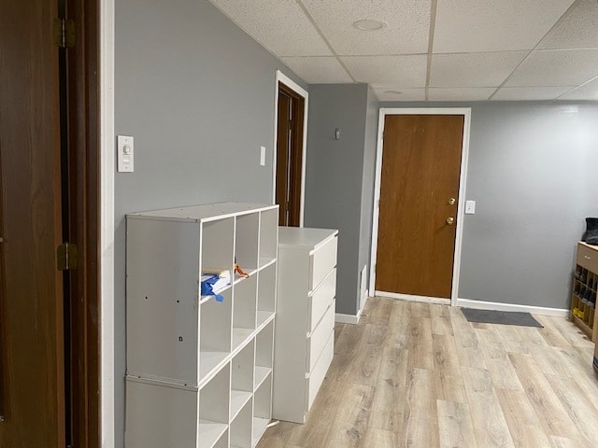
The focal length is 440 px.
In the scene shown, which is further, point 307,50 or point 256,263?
point 307,50

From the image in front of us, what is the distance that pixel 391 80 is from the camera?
12.1 ft

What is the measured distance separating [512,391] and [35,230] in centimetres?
287

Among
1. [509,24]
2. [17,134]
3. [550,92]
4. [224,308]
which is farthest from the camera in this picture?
[550,92]

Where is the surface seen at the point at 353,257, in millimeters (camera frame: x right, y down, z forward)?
(504, 306, 4094)

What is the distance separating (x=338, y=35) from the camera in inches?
100.0

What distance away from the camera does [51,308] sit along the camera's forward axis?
1450 mm

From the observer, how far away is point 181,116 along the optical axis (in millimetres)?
1902

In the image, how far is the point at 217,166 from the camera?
2.28m

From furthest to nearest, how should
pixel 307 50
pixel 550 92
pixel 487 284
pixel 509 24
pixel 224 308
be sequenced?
pixel 487 284 > pixel 550 92 > pixel 307 50 > pixel 509 24 > pixel 224 308

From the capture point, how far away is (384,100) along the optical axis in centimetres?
470

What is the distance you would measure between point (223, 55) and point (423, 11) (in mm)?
1013

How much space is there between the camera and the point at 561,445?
2.29 metres

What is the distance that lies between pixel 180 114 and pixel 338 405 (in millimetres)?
1885

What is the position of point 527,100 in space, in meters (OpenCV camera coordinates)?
(2.23, -1.21, 4.34)

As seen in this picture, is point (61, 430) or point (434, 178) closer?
point (61, 430)

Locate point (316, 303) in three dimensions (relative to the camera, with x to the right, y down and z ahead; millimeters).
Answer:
(98, 453, 2518)

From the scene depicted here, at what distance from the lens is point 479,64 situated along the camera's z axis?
10.1ft

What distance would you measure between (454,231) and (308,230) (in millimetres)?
2333

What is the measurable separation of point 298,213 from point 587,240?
277cm

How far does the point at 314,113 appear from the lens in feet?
13.2

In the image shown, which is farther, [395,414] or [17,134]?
[395,414]

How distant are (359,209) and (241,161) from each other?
66.1 inches
